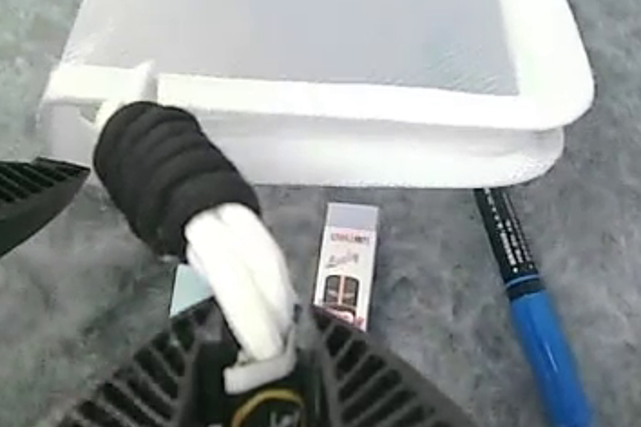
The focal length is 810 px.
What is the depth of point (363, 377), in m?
0.11
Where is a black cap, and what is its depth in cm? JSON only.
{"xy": [163, 169], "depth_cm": 12.2}
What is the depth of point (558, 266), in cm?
25.6
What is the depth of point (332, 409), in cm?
10.3
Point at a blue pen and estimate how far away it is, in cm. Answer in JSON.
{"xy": [535, 317], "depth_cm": 23.8}
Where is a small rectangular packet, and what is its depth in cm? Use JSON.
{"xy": [348, 266], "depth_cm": 23.8}
